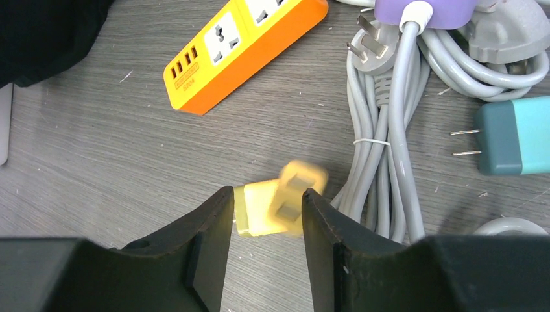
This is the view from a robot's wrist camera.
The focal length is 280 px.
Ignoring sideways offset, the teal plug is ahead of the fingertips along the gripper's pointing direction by 3.0 centimetres.
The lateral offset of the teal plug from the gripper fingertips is 13.4 centimetres to the right.
